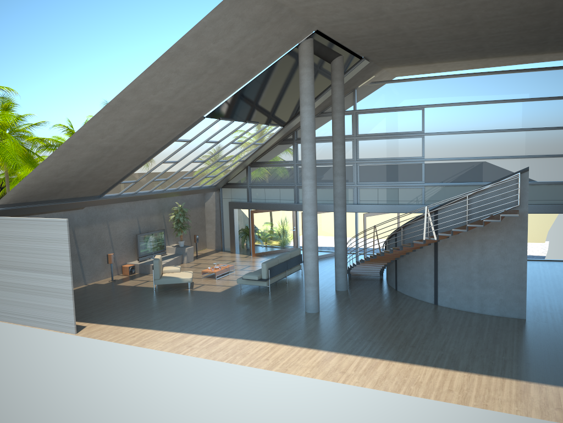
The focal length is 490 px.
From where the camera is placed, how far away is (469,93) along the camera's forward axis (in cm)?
1660

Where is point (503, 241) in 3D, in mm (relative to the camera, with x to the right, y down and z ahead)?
(5340, 721, 11736)

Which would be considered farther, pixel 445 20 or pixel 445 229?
pixel 445 229

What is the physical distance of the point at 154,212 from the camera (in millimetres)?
19593

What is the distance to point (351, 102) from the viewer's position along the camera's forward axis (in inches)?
714

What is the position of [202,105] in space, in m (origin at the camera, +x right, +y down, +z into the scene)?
(-2.08, -2.78, 12.79)

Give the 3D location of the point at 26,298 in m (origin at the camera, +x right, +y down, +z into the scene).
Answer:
(-6.43, 2.18, 12.27)

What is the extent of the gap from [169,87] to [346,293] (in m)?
7.70

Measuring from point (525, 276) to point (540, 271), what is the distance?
18.6ft

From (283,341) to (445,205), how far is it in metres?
5.40

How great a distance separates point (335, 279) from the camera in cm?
1487

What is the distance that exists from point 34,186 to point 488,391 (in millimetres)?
11314

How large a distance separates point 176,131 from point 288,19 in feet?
15.4

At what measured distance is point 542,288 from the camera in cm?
1437

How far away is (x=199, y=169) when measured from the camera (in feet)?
58.9

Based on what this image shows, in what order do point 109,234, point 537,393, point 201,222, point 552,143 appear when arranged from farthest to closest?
1. point 201,222
2. point 109,234
3. point 552,143
4. point 537,393

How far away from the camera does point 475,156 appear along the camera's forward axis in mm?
16717

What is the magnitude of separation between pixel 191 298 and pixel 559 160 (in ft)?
41.5

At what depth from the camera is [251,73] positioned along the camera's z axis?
40.7 ft

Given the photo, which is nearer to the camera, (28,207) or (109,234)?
(28,207)

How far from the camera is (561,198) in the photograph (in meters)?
16.1

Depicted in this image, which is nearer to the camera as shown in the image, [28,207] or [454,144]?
[28,207]

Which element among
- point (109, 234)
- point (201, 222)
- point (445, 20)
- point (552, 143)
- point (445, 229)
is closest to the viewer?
point (445, 20)
